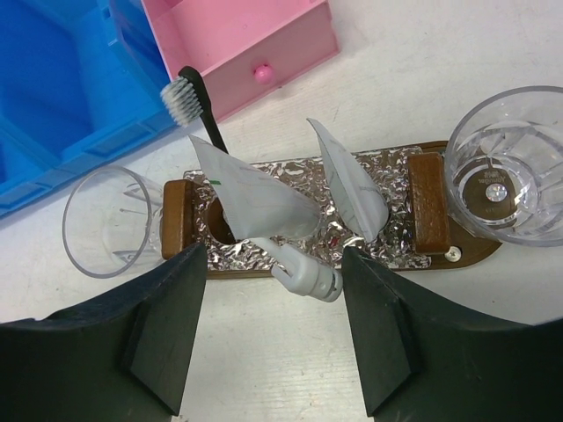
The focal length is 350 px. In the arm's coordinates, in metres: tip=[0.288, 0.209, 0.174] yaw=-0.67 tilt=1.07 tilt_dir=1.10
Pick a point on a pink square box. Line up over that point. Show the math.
Pink square box: at (249, 46)
Spot straight below the gripper: (316, 258)
Error right in the picture ≈ -0.059 m
Error up in the picture ≈ 0.175 m
Picture right, in the arm's axes = (cos(yaw), sin(yaw)) = (cos(-0.67), sin(-0.67)) = (0.784, -0.621)
Picture up, in the arm's axes = (-sin(yaw), cos(yaw)) = (0.621, 0.784)
Move = error right × picture right + error up × picture up = -0.059 × (0.784, -0.621) + 0.175 × (0.621, 0.784) = (0.062, 0.174) m
New position = tip + move = (0.288, 0.209) + (0.062, 0.174) = (0.350, 0.383) m
Distance to move = √(0.062² + 0.174²) = 0.185 m
Already lined up (within 0.02 m)? 0.185 ≥ 0.02, so no
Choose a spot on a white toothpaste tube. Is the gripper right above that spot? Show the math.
White toothpaste tube: at (262, 207)
Spot straight below the gripper: (316, 258)
Error right in the picture ≈ -0.005 m
Error up in the picture ≈ 0.020 m
Picture right, in the arm's axes = (cos(yaw), sin(yaw)) = (cos(-0.67), sin(-0.67)) = (0.784, -0.621)
Picture up, in the arm's axes = (-sin(yaw), cos(yaw)) = (0.621, 0.784)
Move = error right × picture right + error up × picture up = -0.005 × (0.784, -0.621) + 0.020 × (0.621, 0.784) = (0.009, 0.019) m
New position = tip + move = (0.288, 0.209) + (0.009, 0.019) = (0.297, 0.228) m
Distance to move = √(0.009² + 0.019²) = 0.021 m
Lined up (within 0.02 m)? 0.021 ≥ 0.02, so no
